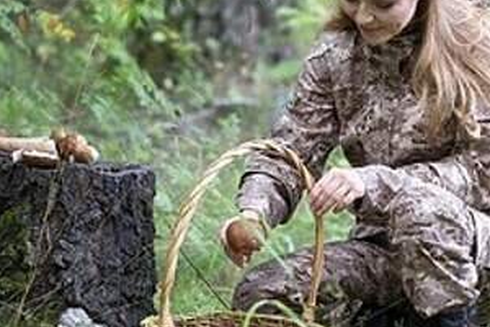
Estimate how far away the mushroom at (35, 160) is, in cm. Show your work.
Edge pixels: (11, 156), (59, 161)
Actual span ≈ 11.8 cm
Span in the image = √((59 - 11)² + (161 - 156)²) = 48 px
Focal length ≈ 1610 px
Depth = focal length · actual span / span in the image = 1610 · 11.8 / 48 = 395.8 cm
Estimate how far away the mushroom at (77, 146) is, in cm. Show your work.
Edge pixels: (54, 145), (98, 152)
Actual span ≈ 11.0 cm
Span in the image = √((98 - 54)² + (152 - 145)²) = 45 px
Depth = focal length · actual span / span in the image = 1610 · 11.0 / 45 = 393.6 cm
